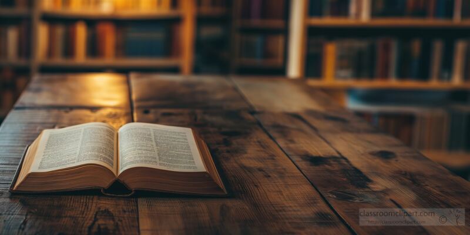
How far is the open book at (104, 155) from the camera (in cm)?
107.6
